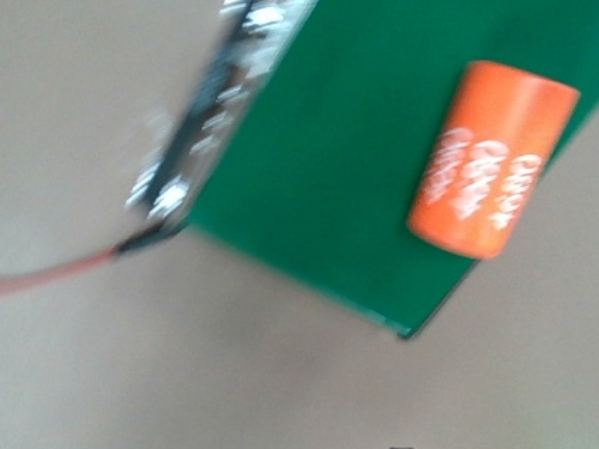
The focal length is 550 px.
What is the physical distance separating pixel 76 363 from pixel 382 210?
25.4 centimetres

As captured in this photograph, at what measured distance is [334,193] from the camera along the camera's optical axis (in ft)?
0.929

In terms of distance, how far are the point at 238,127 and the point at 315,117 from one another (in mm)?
37

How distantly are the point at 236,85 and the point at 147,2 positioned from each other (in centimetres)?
8.0

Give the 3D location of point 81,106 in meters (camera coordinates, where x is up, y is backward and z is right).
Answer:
(0.070, -0.319, -0.130)

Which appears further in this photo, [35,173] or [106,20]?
[35,173]

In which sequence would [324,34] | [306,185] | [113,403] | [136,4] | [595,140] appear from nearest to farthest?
1. [324,34]
2. [306,185]
3. [136,4]
4. [595,140]
5. [113,403]

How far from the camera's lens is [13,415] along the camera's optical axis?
398mm

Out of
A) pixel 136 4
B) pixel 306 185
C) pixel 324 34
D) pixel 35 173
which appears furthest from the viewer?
pixel 35 173

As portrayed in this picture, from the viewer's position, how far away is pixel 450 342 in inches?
16.22

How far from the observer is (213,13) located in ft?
1.012

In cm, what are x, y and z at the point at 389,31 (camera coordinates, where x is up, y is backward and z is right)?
(8.7, -25.5, 4.0)

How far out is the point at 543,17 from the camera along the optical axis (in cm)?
25.8

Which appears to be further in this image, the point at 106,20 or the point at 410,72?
the point at 106,20

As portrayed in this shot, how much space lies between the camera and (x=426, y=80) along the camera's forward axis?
265 mm

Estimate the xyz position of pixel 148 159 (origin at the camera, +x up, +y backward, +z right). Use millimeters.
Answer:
(40, -336, -94)

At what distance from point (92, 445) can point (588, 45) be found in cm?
42.4

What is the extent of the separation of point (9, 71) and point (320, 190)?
0.633 ft

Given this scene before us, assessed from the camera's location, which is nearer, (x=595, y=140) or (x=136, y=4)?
(x=136, y=4)

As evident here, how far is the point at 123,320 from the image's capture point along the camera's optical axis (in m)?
0.377

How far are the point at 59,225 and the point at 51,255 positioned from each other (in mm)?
23

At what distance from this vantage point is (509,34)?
0.260m

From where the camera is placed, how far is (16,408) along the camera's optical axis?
39.6cm
